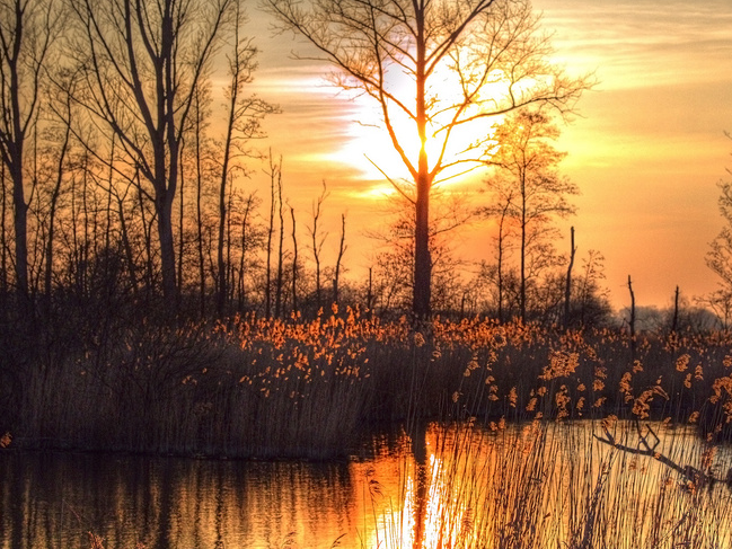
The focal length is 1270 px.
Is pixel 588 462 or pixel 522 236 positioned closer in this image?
pixel 588 462

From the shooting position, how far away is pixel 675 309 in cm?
3689

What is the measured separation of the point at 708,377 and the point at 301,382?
5.66 m

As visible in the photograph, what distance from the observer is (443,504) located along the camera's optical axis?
22.5ft

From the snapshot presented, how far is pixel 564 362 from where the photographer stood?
7524 millimetres

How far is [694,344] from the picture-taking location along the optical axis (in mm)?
19913

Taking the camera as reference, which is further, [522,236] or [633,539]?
[522,236]

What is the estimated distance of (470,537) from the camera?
6.73 metres

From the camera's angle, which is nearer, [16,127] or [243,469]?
[243,469]

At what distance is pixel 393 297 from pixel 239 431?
16.6 m

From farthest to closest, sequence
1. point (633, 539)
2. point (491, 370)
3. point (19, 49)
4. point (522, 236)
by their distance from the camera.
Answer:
point (522, 236) → point (19, 49) → point (491, 370) → point (633, 539)

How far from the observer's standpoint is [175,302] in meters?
21.0

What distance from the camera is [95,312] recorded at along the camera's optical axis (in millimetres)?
15993

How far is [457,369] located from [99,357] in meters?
5.80

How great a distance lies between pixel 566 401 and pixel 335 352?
9911 mm

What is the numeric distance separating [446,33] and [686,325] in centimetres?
1247

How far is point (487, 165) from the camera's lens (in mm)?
27689

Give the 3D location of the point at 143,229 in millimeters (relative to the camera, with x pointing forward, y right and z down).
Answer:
(26373, -4497, -911)

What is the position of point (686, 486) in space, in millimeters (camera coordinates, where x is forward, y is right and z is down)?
(6489, 1677, 1110)

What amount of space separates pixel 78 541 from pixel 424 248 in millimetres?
17021

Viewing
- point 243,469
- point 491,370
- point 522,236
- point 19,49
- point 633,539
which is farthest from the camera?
point 522,236

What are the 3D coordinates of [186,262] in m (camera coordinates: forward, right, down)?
(37.31, -5.14, -0.35)

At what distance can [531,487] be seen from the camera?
6.56 m
